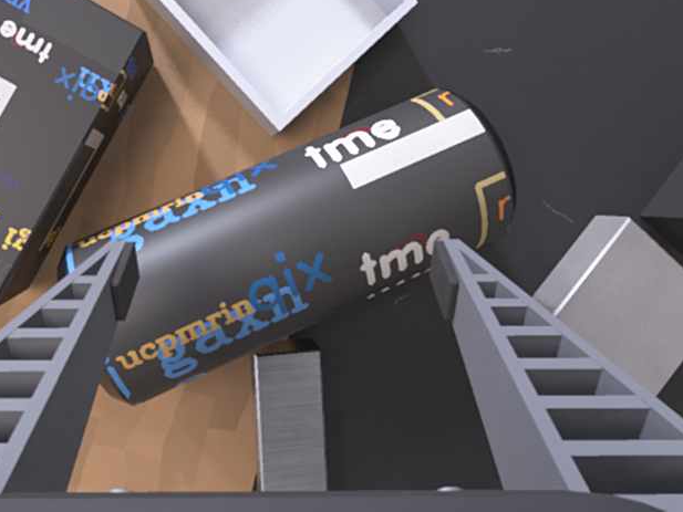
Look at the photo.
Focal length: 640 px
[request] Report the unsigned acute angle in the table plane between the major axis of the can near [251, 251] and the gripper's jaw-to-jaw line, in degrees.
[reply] 23 degrees
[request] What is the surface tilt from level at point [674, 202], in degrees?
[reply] 90 degrees
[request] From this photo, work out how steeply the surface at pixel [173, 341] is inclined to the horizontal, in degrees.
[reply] 19 degrees
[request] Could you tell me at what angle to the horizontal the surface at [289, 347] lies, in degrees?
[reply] 88 degrees
